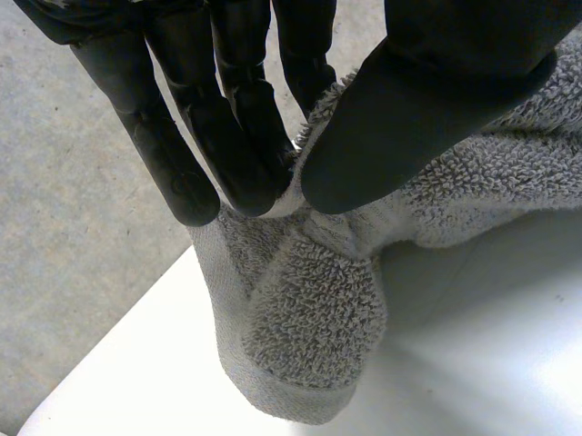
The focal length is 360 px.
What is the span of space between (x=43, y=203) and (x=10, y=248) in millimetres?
84

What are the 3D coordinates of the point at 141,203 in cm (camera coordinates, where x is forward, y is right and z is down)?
(64.5, -27.3, -3.3)

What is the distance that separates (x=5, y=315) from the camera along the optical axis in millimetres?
565

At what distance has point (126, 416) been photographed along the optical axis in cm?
37.4

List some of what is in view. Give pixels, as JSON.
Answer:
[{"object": "towel", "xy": [309, 318]}, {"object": "white table", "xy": [536, 382]}]

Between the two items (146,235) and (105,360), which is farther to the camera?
(146,235)

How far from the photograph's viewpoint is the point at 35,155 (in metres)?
0.563

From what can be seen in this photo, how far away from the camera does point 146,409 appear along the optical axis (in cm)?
35.9

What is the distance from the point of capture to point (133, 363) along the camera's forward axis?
0.464 m

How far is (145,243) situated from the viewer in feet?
2.149

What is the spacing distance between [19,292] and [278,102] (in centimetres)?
58.1

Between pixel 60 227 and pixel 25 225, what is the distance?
0.047 metres

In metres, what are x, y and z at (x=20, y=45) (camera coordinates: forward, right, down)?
(0.542, -0.415, -0.268)

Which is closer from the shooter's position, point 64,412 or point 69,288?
point 64,412

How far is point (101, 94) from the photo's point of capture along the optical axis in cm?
60.0

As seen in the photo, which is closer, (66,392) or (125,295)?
(66,392)

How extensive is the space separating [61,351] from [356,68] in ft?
2.742

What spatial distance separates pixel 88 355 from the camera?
615 mm
